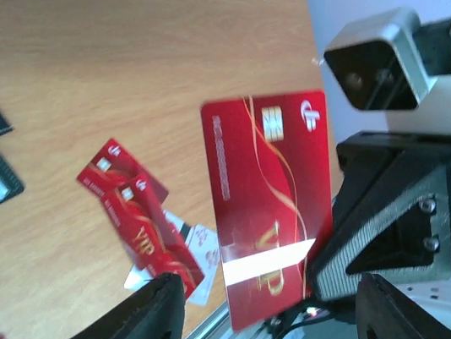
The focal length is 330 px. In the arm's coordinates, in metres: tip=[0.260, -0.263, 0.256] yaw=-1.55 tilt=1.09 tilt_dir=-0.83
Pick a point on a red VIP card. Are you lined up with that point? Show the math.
Red VIP card: at (154, 245)
Spot straight below the gripper: left of the image
Offset right in the image ≈ 0.138 m
Offset up in the image ≈ 0.000 m
Image right, in the arm's axes = (cos(yaw), sin(yaw)) = (cos(-1.55), sin(-1.55)) = (0.021, -1.000)
Image up, in the arm's axes = (-sin(yaw), cos(yaw)) = (1.000, 0.021)
Move = offset right × image right + offset up × image up = 0.138 × (0.021, -1.000) + 0.000 × (1.000, 0.021) = (0.003, -0.138) m
Target = tip + move = (0.260, -0.263) + (0.003, -0.138) = (0.263, -0.401) m
Length of the move = √(0.003² + (-0.138)²) = 0.138 m
Lined up (within 0.02 m)? 0.138 ≥ 0.02, so no
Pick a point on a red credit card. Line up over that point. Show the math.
Red credit card: at (265, 142)
Spot straight below the gripper: left of the image
Offset right in the image ≈ 0.009 m
Offset up in the image ≈ 0.047 m
Image right, in the arm's axes = (cos(yaw), sin(yaw)) = (cos(-1.55), sin(-1.55)) = (0.021, -1.000)
Image up, in the arm's axes = (-sin(yaw), cos(yaw)) = (1.000, 0.021)
Move = offset right × image right + offset up × image up = 0.009 × (0.021, -1.000) + 0.047 × (1.000, 0.021) = (0.047, -0.008) m
Target = tip + move = (0.260, -0.263) + (0.047, -0.008) = (0.307, -0.271) m
Length of the move = √(0.047² + (-0.008)²) = 0.048 m
Lined up before moving (within 0.02 m)? 0.048 ≥ 0.02, so no
